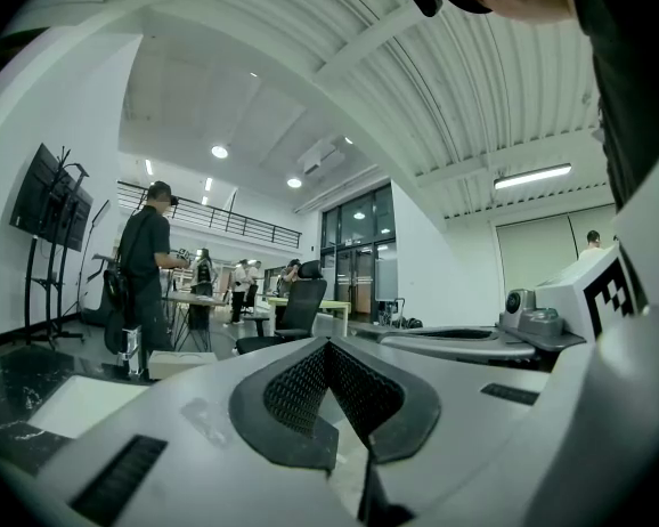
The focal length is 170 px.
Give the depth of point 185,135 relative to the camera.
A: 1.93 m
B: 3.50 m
B
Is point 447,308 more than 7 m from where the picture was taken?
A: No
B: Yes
A
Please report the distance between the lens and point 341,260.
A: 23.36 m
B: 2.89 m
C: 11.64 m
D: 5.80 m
D
